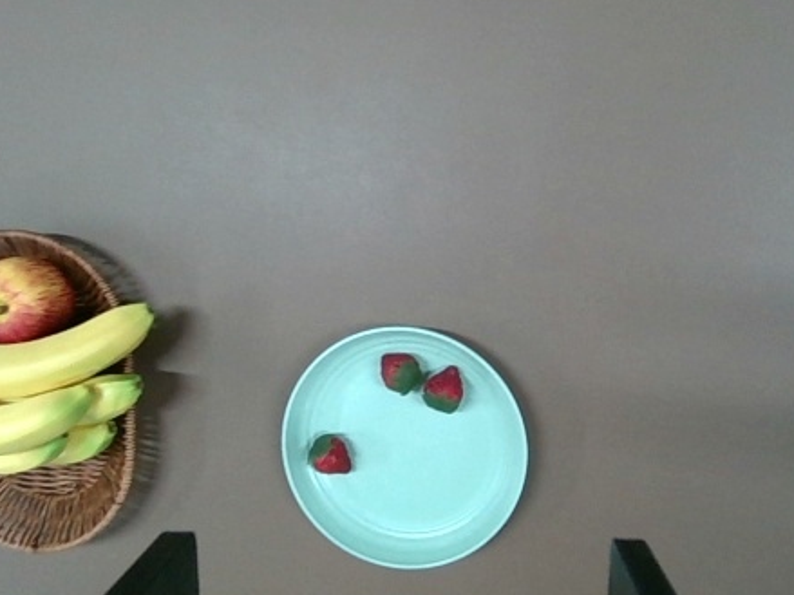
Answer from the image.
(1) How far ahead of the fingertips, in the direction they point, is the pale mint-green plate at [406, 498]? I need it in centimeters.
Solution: The pale mint-green plate at [406, 498] lies ahead of the gripper tips, along the gripper axis, by 40.7cm.
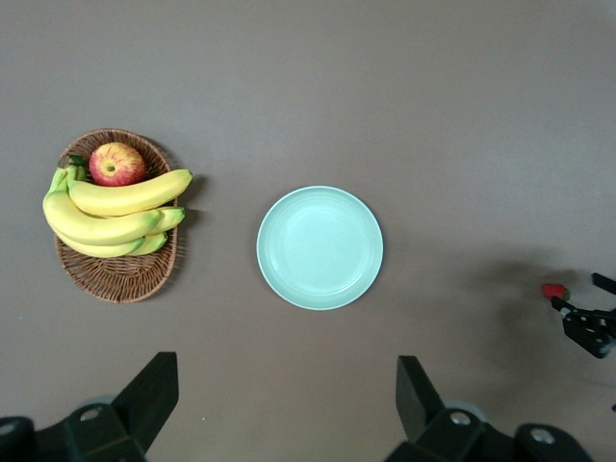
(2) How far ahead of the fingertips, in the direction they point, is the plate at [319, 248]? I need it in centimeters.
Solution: The plate at [319, 248] lies ahead of the gripper tips, along the gripper axis, by 44.6cm.
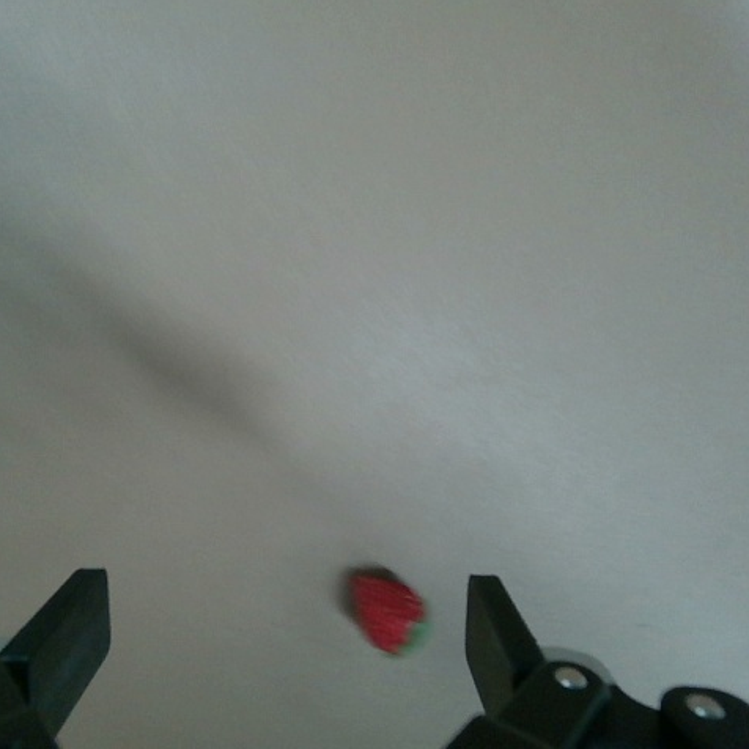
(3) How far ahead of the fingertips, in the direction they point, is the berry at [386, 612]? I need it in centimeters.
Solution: The berry at [386, 612] lies ahead of the gripper tips, along the gripper axis, by 9.0cm.
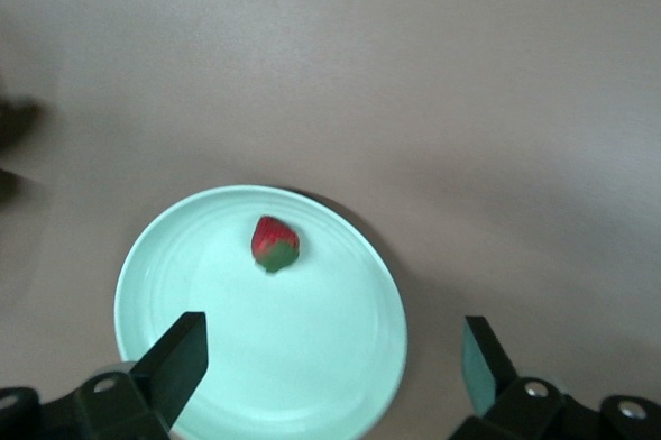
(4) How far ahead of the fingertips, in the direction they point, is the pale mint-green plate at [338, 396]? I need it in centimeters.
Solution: The pale mint-green plate at [338, 396] lies ahead of the gripper tips, along the gripper axis, by 13.5cm.
